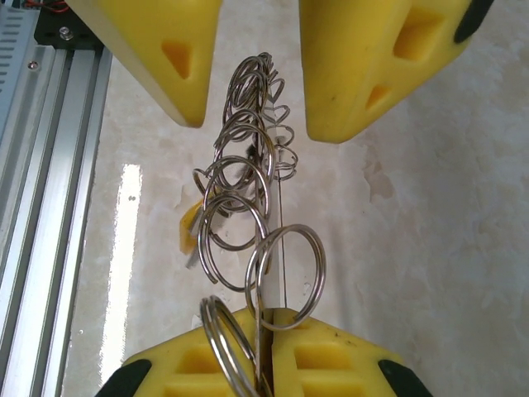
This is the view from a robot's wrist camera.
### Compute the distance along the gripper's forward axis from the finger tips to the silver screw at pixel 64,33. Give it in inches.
12.5 in forward.

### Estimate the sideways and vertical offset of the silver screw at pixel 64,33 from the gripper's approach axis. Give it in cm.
Aligning the claw with the silver screw at pixel 64,33 in the tool frame takes 21.1 cm left and 8.5 cm up.

